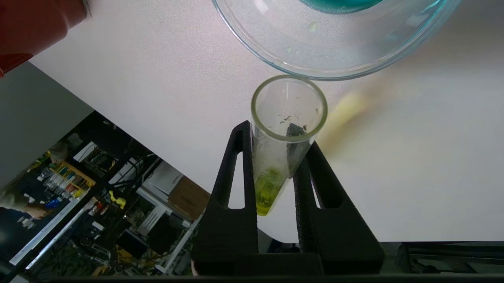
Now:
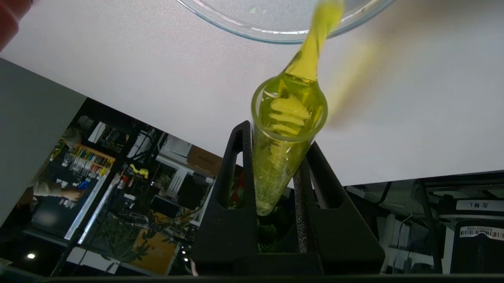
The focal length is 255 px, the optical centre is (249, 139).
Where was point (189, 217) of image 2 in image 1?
[155, 262]
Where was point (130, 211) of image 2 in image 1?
[94, 243]
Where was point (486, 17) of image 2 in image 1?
[469, 92]
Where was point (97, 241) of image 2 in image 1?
[46, 272]
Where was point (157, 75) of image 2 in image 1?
[175, 99]
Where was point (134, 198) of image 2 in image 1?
[102, 228]
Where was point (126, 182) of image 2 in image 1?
[99, 209]
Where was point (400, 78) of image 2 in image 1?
[397, 133]
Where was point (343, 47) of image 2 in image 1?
[351, 99]
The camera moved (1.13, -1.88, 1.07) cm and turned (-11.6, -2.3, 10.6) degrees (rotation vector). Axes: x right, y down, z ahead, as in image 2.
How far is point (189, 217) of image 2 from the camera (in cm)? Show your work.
In image 1: (155, 262)
Lens distortion: small
Without the rotation = (155, 262) rotated by (11.6, 2.3, -10.6) degrees = (191, 215)
Disparity in x = 191 - 189 = 2 px, too small to triangulate
Depth: about 273.6 cm
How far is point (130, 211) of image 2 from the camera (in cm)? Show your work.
In image 1: (94, 243)
Lens distortion: small
Without the rotation = (94, 243) rotated by (11.6, 2.3, -10.6) degrees = (133, 208)
Disparity in x = 133 - 130 = 3 px, too small to triangulate
Depth: about 238.0 cm
